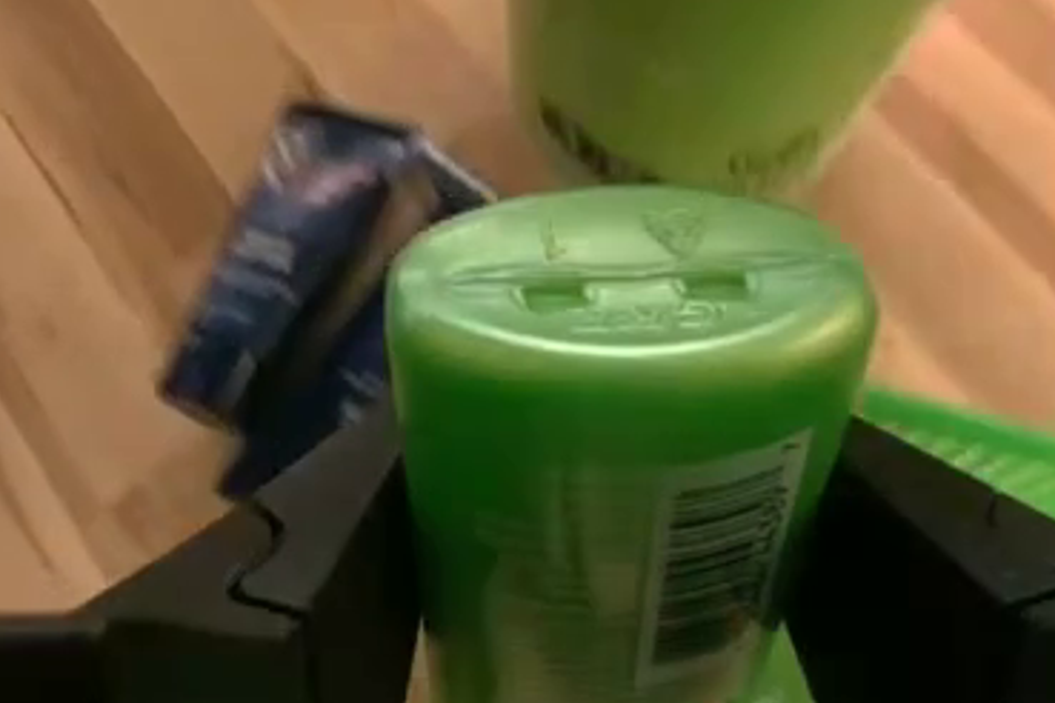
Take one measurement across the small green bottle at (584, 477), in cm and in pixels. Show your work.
Real size ≈ 3.4 cm
Opposite edges: (407, 477), (827, 477)
Size in pixels = 827 - 407 = 420 px
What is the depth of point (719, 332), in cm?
6.5
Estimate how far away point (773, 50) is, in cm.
18.0
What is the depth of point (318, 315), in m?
0.256
